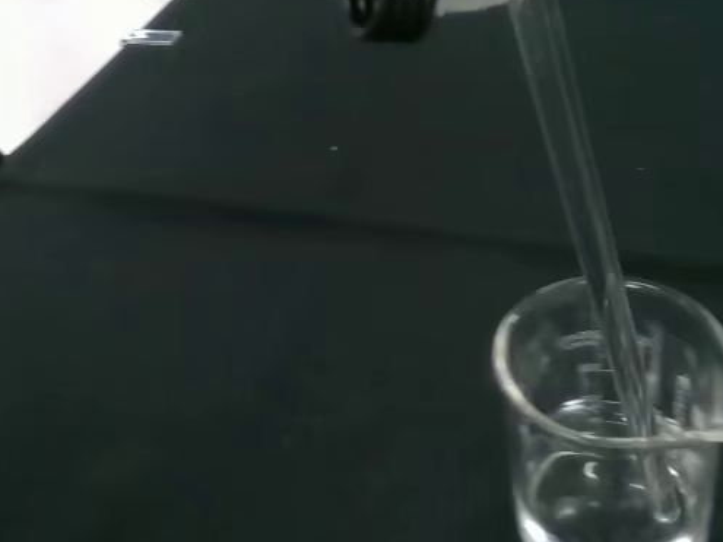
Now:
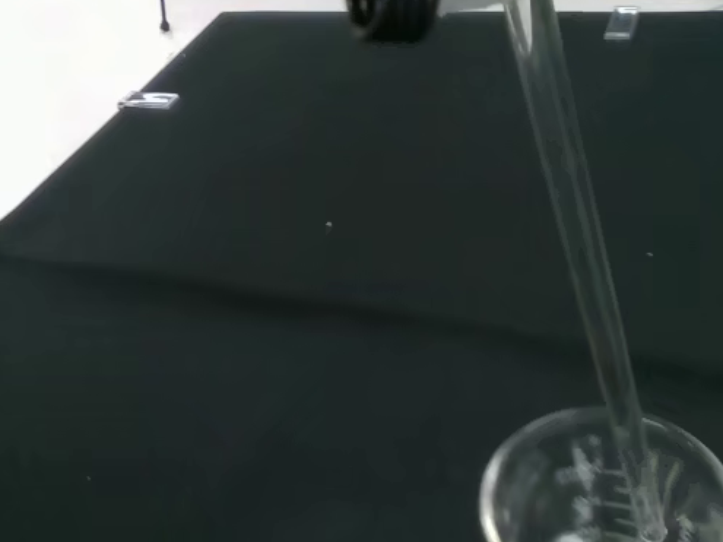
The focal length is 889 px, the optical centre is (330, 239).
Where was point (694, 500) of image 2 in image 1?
[688, 357]
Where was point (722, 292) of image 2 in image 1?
[710, 201]
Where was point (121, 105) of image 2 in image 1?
[124, 43]
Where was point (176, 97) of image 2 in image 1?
[178, 34]
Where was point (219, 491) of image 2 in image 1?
[240, 387]
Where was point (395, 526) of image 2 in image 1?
[406, 412]
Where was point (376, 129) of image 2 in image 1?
[377, 61]
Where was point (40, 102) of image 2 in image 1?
[26, 62]
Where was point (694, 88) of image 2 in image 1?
[684, 18]
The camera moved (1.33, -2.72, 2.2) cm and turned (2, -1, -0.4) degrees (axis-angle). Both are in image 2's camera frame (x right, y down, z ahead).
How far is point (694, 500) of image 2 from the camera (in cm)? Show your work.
Match in image 1: (688, 357)
Lens distortion: small
Corrected for the turn = (688, 357) rotated by (-2, 1, 0.4) degrees = (707, 392)
Shift in y = 392 - 500 = -108 px
Pixels from centre = 392 - 239 = 153 px
Depth = (focal length * move down - pixels from centre * move ahead) / shift = (889 * (-2.72) - 153 * 2.2) / (-108) = (-2418.08 - 336.6) / (-108) = -2754.68 / (-108) = 25.5 cm
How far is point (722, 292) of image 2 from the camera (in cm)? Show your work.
Match in image 1: (710, 201)
Lens distortion: small
Corrected for the turn = (710, 201) rotated by (-2, 1, 0.4) degrees = (728, 235)
Shift in y = 235 - 292 = -57 px
Pixels from centre = 235 - 239 = -4 px
Depth = (focal length * move down - pixels from centre * move ahead) / shift = (889 * (-2.72) - (-4) * 2.2) / (-57) = (-2418.08 - (-8.8)) / (-57) = -2409.28 / (-57) = 42.3 cm
